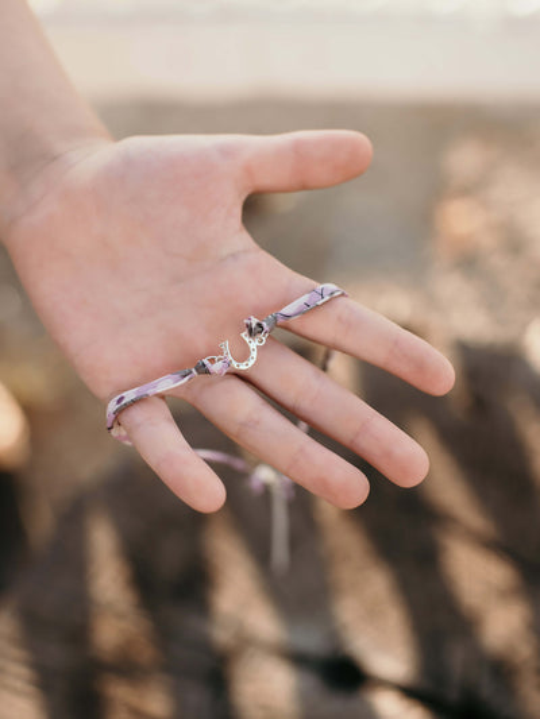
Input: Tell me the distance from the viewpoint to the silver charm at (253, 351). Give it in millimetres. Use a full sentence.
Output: The silver charm at (253, 351) is at a depth of 240mm.
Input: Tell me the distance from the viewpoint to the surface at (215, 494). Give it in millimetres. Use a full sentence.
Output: The surface at (215, 494) is at a depth of 216mm.
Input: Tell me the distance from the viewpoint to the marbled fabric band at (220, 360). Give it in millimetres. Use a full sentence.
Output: The marbled fabric band at (220, 360) is at a depth of 238mm.
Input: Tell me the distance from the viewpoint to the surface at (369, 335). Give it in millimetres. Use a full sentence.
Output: The surface at (369, 335) is at a depth of 238mm.
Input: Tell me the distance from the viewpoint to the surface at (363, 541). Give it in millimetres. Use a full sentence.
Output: The surface at (363, 541) is at a depth of 314mm.
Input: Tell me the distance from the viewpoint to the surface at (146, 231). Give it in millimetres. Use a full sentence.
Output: The surface at (146, 231) is at a depth of 256mm.
